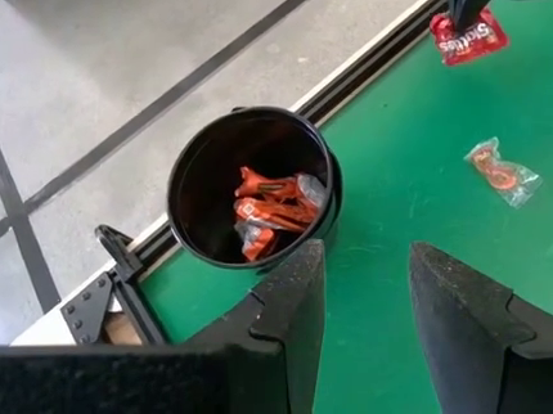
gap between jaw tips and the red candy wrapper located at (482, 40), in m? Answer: That's about 0.412 m.
